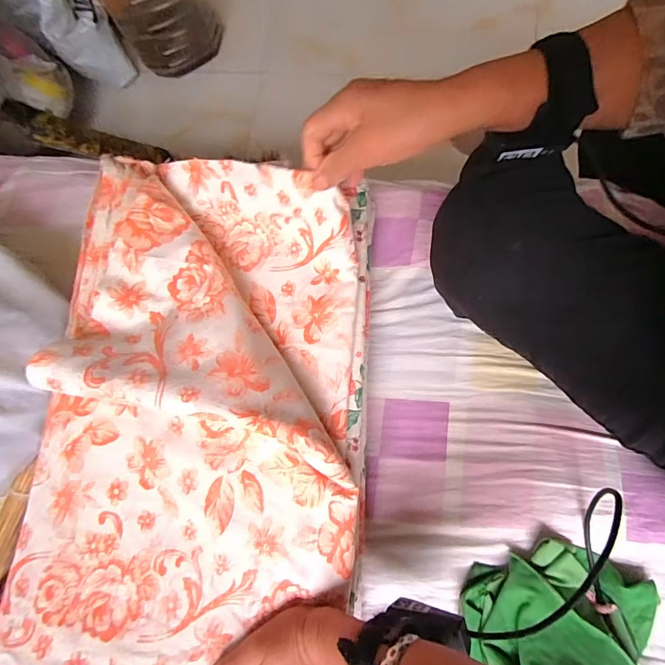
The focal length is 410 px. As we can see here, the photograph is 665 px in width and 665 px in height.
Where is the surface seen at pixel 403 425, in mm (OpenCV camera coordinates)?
(80, 105, 442)

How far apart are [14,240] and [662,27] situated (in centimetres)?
69.6

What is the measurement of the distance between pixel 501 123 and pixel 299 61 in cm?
119.8

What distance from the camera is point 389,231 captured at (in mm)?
509

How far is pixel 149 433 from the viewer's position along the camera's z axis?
0.383 metres

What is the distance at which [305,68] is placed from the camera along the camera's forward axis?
1.286 m

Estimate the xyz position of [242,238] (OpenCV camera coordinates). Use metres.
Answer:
(-0.096, -0.101, 0.453)

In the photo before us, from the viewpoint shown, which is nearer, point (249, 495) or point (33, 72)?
point (249, 495)

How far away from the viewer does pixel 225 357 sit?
1.181ft

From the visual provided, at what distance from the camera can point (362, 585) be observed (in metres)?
0.413

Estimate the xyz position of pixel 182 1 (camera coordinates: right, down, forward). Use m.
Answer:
(-0.395, -0.875, 1.163)

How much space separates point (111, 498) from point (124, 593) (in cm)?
8.1

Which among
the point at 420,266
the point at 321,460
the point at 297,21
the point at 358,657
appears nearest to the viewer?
the point at 358,657

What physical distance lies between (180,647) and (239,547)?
94 millimetres

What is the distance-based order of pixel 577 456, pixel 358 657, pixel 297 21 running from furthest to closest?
1. pixel 297 21
2. pixel 577 456
3. pixel 358 657

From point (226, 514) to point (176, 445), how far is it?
0.079 meters

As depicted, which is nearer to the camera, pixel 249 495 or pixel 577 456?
pixel 249 495

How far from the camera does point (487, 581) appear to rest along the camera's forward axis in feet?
1.215

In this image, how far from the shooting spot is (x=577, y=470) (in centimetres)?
39.6

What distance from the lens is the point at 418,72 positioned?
128.3 cm

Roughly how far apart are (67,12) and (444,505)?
146.5 centimetres

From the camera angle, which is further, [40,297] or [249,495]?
[40,297]

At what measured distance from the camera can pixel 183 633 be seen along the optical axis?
343 mm
